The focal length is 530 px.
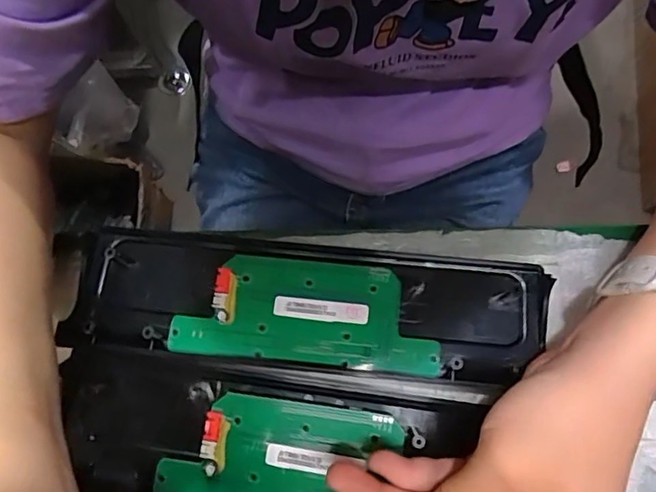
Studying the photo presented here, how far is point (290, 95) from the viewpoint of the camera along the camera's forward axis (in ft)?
1.36

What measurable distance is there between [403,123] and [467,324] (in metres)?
0.18

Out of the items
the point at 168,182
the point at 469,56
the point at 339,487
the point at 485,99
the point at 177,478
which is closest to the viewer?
the point at 339,487

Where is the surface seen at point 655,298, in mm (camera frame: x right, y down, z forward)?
(133, 22, 217)

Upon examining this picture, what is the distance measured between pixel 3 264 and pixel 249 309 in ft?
0.37

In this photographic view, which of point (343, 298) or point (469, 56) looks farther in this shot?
point (469, 56)

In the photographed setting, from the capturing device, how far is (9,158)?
0.26 metres

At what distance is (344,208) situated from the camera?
0.48m

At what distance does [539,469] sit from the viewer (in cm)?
18.7

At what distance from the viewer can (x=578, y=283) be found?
290 millimetres

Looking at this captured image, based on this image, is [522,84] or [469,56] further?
[522,84]

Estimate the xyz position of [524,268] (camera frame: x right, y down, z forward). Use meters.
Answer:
(0.105, 0.012, 0.286)

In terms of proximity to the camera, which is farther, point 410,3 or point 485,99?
point 485,99

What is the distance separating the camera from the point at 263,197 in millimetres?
474

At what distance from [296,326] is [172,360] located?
0.07 metres

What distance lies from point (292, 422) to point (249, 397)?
0.98 inches

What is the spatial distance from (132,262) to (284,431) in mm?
125

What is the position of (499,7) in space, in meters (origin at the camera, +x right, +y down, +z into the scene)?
(0.091, -0.127, 0.284)

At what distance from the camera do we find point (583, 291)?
28.9cm

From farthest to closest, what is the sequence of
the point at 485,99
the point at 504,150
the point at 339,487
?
the point at 504,150 → the point at 485,99 → the point at 339,487

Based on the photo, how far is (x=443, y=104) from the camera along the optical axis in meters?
0.40

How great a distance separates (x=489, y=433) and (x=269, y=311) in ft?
0.41

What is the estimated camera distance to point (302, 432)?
0.26 meters
